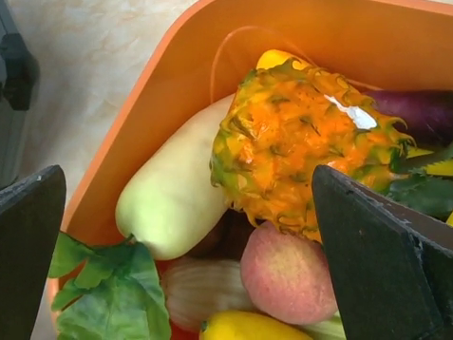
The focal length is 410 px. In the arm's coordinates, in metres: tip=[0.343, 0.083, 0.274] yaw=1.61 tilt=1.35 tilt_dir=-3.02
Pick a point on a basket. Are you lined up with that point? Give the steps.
Basket: pixel (368, 18)
Going straight down, the gripper lands at: (265, 237)
Gap right in the image ≈ 0.084 m
Gap up in the image ≈ 0.129 m
Image right, in the arm's axes = (cos(yaw), sin(yaw)) = (cos(1.61), sin(1.61)) = (-0.039, 0.999)
Image up, in the arm's axes = (-sin(yaw), cos(yaw)) = (-0.999, -0.039)
Move = gap right × image right + gap up × image up = 0.084 × (-0.039, 0.999) + 0.129 × (-0.999, -0.039) = (-0.132, 0.079) m
Target = tip + move = (0.343, 0.083) + (-0.132, 0.079) = (0.211, 0.162) m
Distance to move = √((-0.132)² + 0.079²) = 0.154 m
Lined up (within 0.02 m)? 0.154 ≥ 0.02, so no
